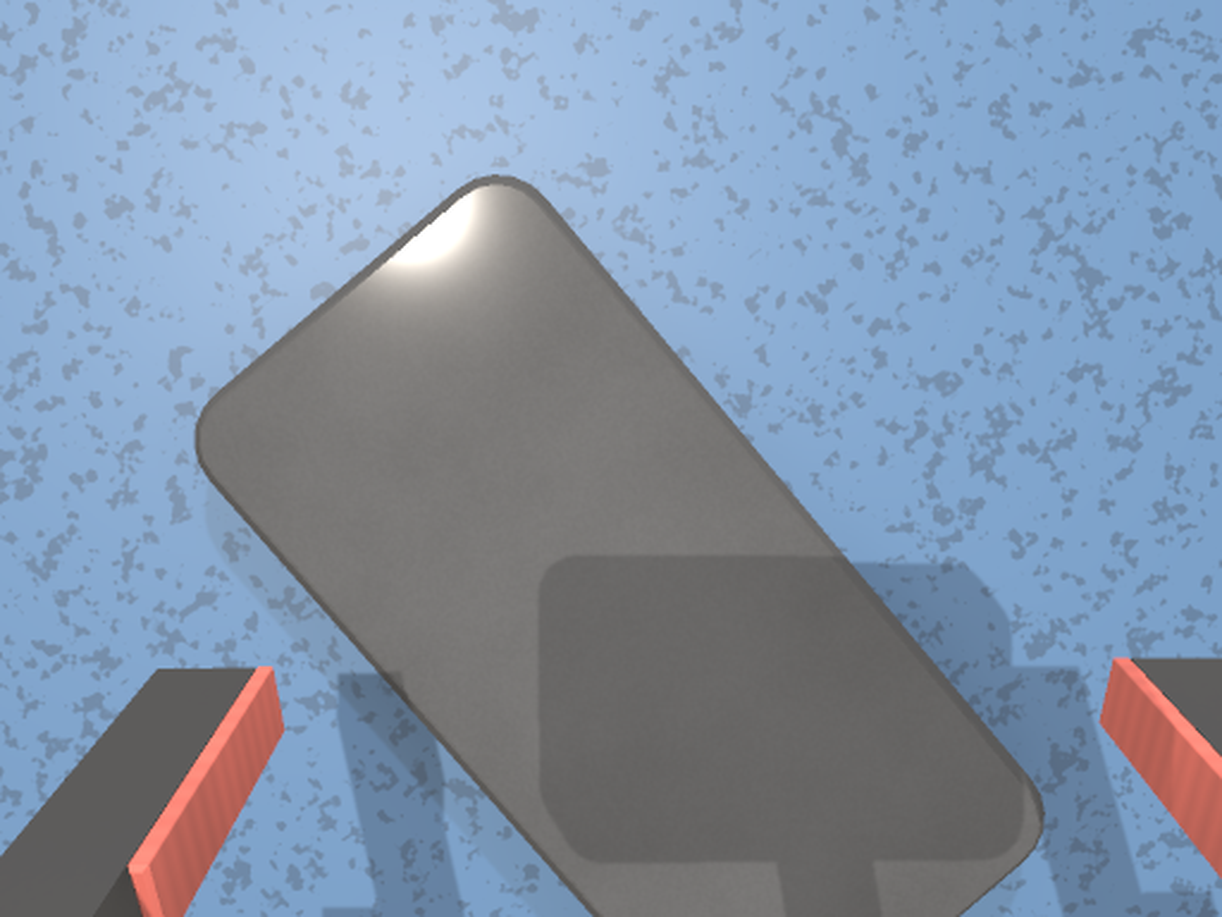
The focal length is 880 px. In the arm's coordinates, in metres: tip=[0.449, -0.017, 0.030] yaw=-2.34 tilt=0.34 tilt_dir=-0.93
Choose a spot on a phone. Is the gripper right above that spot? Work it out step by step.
Phone: pixel (607, 591)
Where the gripper would land: (658, 620)
Error right in the image ≈ -0.008 m
Error up in the image ≈ 0.005 m
Image right, in the arm's axes = (cos(yaw), sin(yaw)) = (cos(-2.34), sin(-2.34)) = (-0.696, -0.718)
Image up, in the arm's axes = (-sin(yaw), cos(yaw)) = (0.718, -0.696)
Move = error right · image right + error up · image up = -0.008 · (-0.696, -0.718) + 0.005 · (0.718, -0.696) = (0.009, 0.002) m
Target = tip + move = (0.449, -0.017) + (0.009, 0.002) = (0.458, -0.015) m
Distance to move = √(0.009² + 0.002²) = 0.009 m
Lined up (within 0.02 m)? 0.009 < 0.02, so yes
